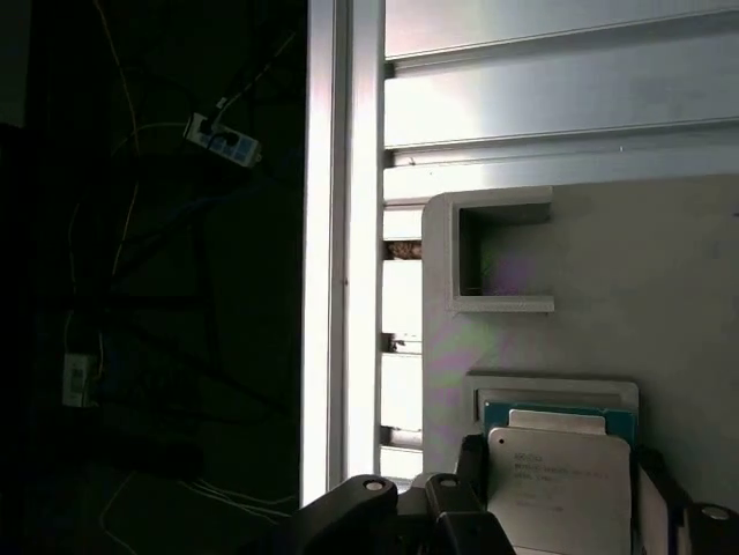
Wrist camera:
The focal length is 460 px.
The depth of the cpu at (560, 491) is 13.7 cm.
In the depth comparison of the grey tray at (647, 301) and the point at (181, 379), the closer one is the grey tray at (647, 301).
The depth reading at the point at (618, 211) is 14.5 cm.
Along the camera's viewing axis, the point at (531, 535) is 13.7 cm out.
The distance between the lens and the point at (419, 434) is 17.4 cm.
